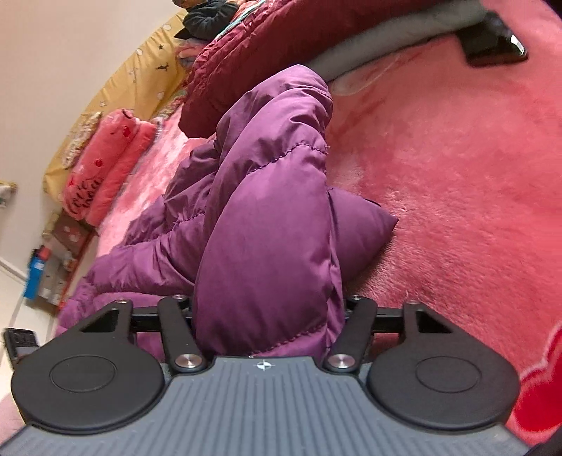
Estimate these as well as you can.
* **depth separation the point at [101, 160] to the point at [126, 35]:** 0.7 ft.
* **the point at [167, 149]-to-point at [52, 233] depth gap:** 1.2 ft.
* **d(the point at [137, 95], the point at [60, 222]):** 3.3 ft.
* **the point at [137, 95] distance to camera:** 4.4 ft.
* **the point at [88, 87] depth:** 4.0 ft.
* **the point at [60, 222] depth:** 4.3 ft.
